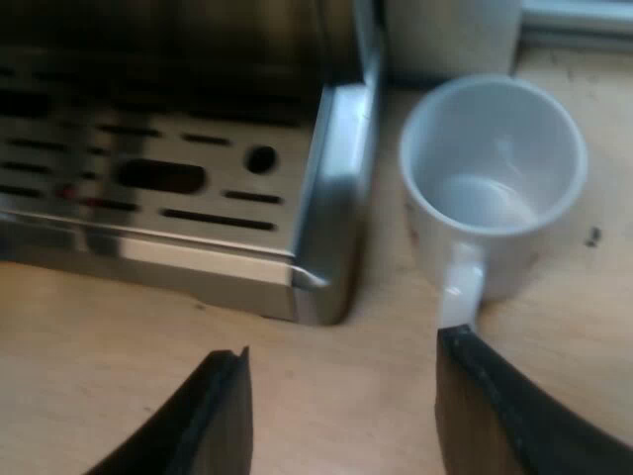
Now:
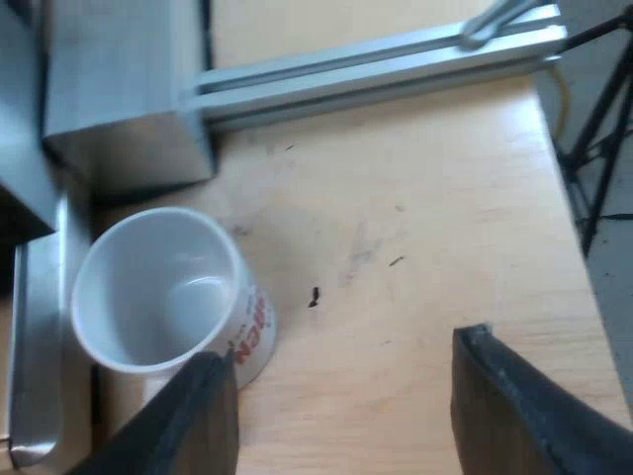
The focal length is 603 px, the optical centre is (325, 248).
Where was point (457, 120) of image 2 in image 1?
out of view
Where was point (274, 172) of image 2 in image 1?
[574, 100]
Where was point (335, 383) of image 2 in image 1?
[599, 329]
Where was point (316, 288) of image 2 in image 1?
[596, 229]
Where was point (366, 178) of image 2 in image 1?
out of view
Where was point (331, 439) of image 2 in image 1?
[582, 383]
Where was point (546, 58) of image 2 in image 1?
out of view
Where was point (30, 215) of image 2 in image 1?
[357, 57]
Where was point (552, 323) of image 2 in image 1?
out of view
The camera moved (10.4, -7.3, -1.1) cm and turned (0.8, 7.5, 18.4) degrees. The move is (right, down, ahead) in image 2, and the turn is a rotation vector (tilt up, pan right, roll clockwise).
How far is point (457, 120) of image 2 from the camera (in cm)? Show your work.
Same point in image 1: out of view, so can't triangulate
Estimated depth ≈ 40.8 cm
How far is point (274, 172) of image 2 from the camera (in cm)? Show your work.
Same point in image 1: (574, 100)
Lens distortion: small
Corrected for the turn = (574, 100) rotated by (-0.8, -7.5, -18.4) degrees = (432, 58)
Disparity in x = 432 - 274 = 158 px
Pixels from centre = 432 - 325 = 107 px
Depth = (focal length × move right - pixels from centre × move ahead) / disparity = (603 × 10.4 - 107 × (-1.1)) / 158 = (6271.2 - (-117.7)) / 158 = 6388.9 / 158 = 40.4 cm
